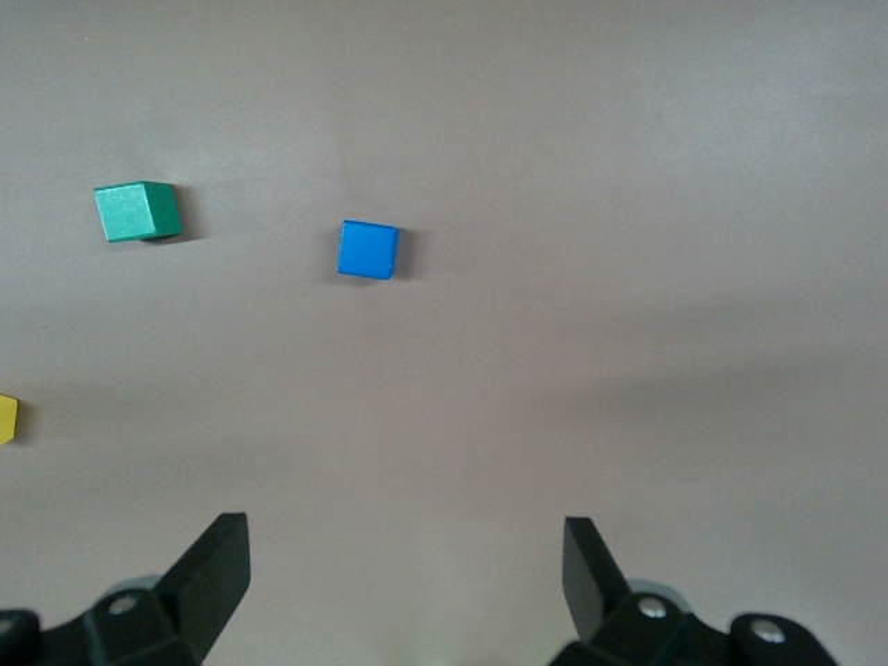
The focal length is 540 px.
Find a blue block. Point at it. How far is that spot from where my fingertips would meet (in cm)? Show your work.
Where the fingertips would meet: at (412, 530), depth ≈ 16.4 cm
Blue block: at (368, 246), depth ≈ 49.8 cm
Ahead = object depth - fingertip depth = 49.8 - 16.4 = 33.4 cm
Right of the fingertips ≈ -6.2 cm
Down from the fingertips ≈ -14.2 cm
Straight-line distance = sqrt(ahead^2 + right^2 + down^2) = sqrt(33.4^2 + (-6.2)^2 + (-14.2)^2) = 36.8 cm
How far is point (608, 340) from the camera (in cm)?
56.4
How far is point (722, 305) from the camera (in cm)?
55.5
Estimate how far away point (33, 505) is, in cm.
60.6
